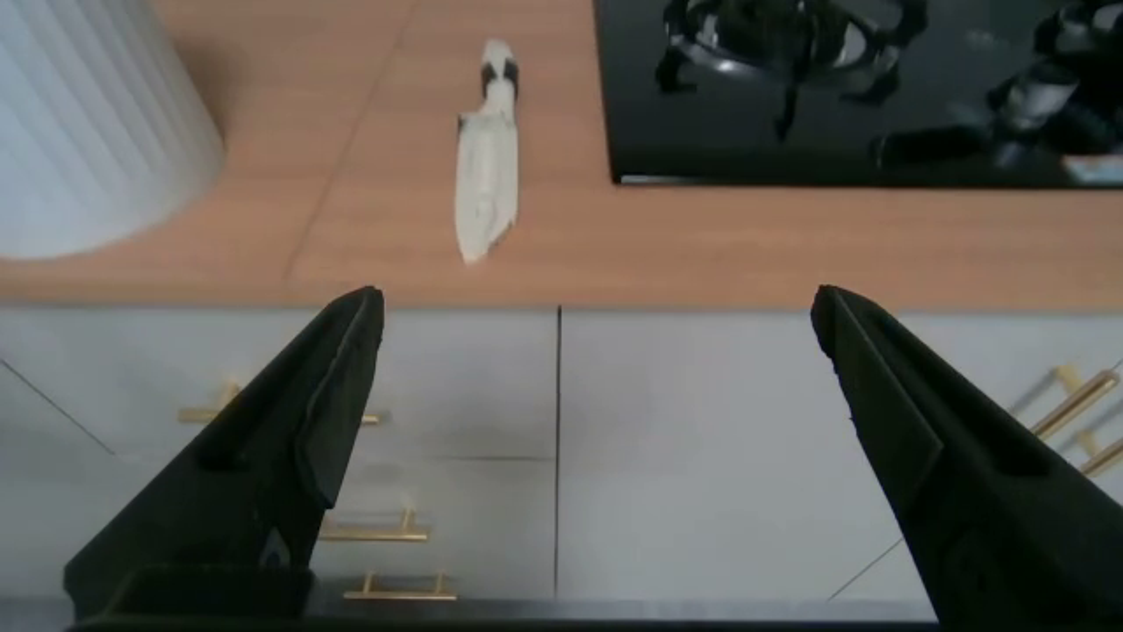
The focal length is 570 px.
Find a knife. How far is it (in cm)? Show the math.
Location: (486, 157)
Endpoints: (458, 150), (518, 150)
Size in the image = 518 − 458 = 60 px
Actual size ≈ 4.2 cm
Distance from the camera = focal length × actual size ÷ size in the image = 570 × 4.2 ÷ 60 = 39.9 cm
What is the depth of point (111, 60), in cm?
31.1
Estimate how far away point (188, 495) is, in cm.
7.5
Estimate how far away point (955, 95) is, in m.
0.477
